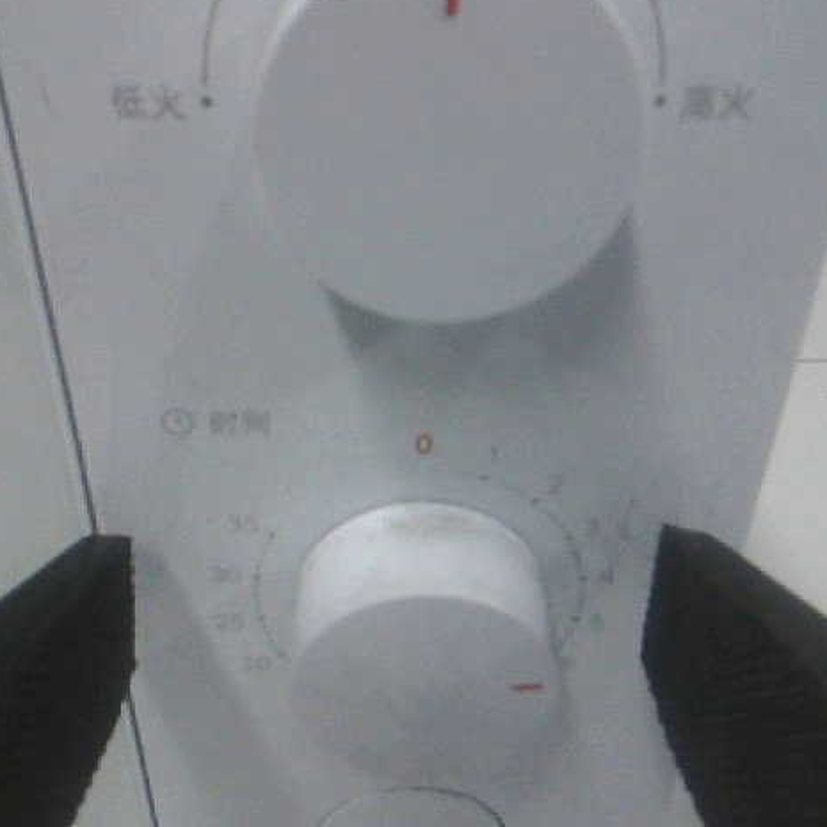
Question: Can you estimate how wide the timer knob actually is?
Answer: 3.4 centimetres wide.

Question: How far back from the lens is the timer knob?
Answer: Around 11.4 centimetres.

